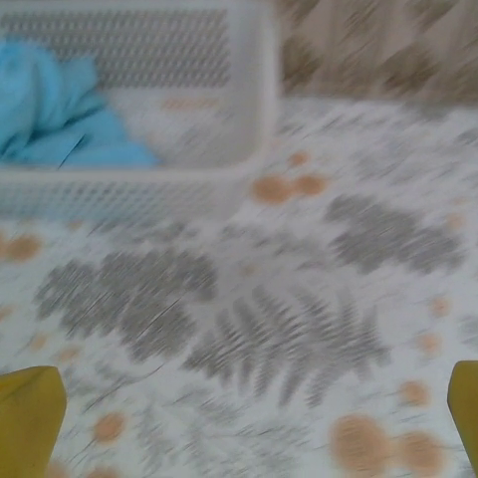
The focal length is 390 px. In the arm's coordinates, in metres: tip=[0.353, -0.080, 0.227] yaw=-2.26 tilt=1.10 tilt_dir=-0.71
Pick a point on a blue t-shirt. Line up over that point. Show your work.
Blue t-shirt: pixel (16, 106)
Spot straight below the gripper: (247, 474)
Error right in the picture ≈ -0.200 m
Error up in the picture ≈ 0.265 m
Picture right, in the arm's axes = (cos(yaw), sin(yaw)) = (cos(-2.26), sin(-2.26)) = (-0.636, -0.772)
Picture up, in the arm's axes = (-sin(yaw), cos(yaw)) = (0.772, -0.636)
Move = error right × picture right + error up × picture up = -0.200 × (-0.636, -0.772) + 0.265 × (0.772, -0.636) = (0.332, -0.014) m
New position = tip + move = (0.353, -0.080) + (0.332, -0.014) = (0.685, -0.094) m
Distance to move = √(0.332² + (-0.014)²) = 0.332 m
Lined up before the move (within 0.02 m)? 0.332 ≥ 0.02, so no
